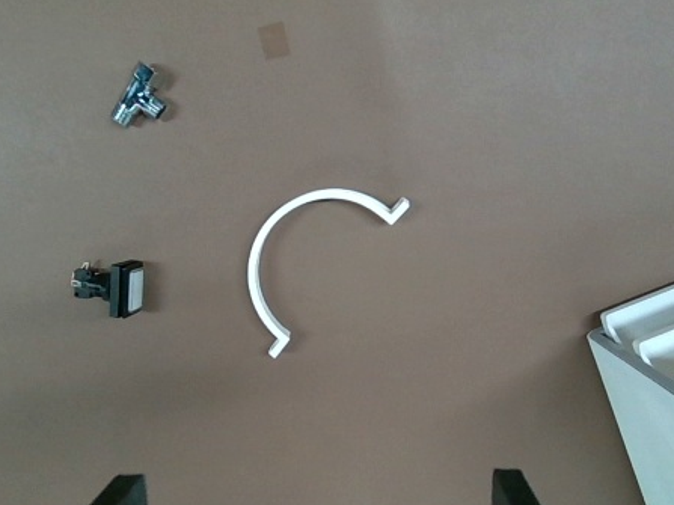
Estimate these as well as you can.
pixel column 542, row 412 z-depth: 0.600 m
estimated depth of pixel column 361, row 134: 0.555 m
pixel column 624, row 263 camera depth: 0.578 m
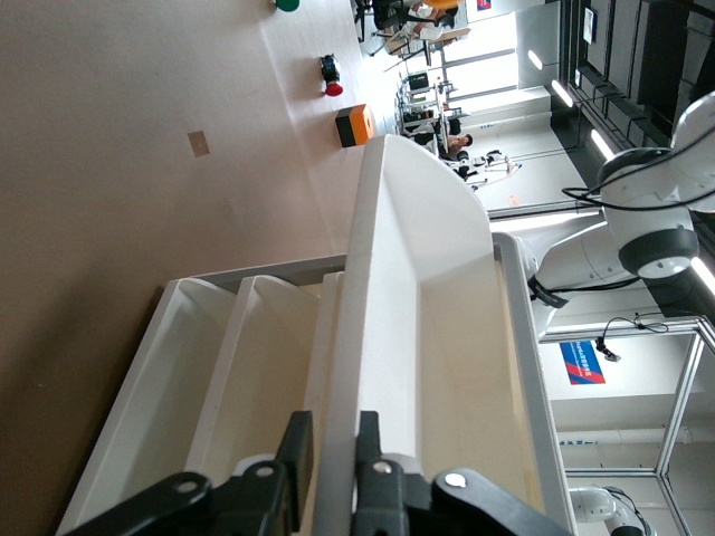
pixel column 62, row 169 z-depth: 0.289 m
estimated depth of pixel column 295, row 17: 0.795 m
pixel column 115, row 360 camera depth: 0.311 m
